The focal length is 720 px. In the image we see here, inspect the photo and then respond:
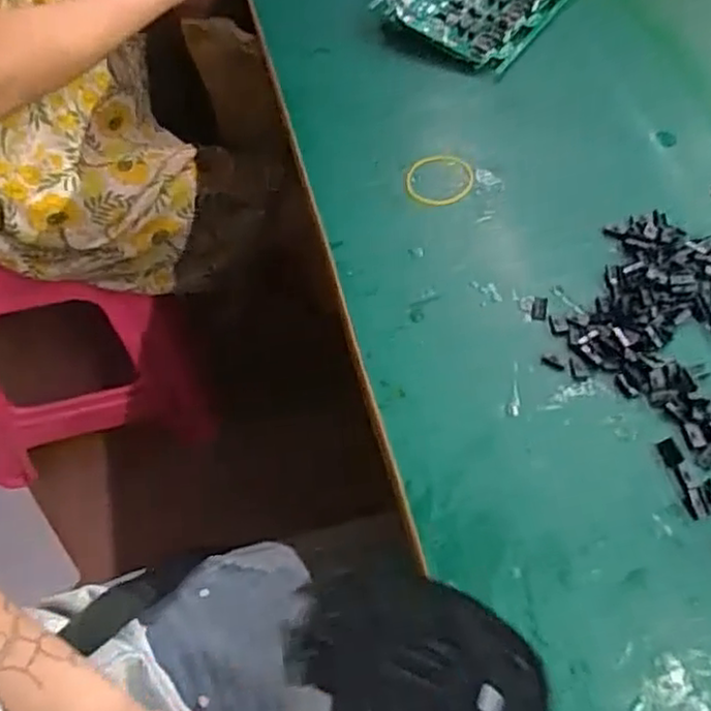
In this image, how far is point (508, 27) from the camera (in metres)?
0.560

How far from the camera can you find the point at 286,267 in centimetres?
104.1

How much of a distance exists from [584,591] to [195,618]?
0.808ft

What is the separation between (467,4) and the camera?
1.854 ft

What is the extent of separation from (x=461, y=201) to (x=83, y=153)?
43.4 cm

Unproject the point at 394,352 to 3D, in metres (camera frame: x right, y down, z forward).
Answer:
(0.023, -0.002, 0.427)

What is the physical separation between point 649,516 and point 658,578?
30mm

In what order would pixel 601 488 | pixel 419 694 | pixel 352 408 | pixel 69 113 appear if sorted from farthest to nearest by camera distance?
pixel 352 408
pixel 69 113
pixel 601 488
pixel 419 694

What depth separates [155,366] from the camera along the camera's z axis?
1.137m

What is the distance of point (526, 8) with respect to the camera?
0.570m

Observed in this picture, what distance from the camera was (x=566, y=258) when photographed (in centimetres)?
45.7

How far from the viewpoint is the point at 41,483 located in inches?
46.52

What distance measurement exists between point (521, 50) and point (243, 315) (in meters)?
0.648

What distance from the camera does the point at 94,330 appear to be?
179.8cm

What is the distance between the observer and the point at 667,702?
330 mm

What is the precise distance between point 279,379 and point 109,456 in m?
0.312

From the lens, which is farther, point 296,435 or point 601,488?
point 296,435

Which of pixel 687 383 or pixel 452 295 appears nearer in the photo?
pixel 687 383

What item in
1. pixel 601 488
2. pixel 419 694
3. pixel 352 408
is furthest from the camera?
pixel 352 408

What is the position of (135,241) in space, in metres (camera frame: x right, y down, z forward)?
(-0.239, -0.124, 0.761)

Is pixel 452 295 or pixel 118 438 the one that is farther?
pixel 118 438

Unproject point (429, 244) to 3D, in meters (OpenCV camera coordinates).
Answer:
(0.048, -0.074, 0.471)

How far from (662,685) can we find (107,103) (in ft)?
2.313
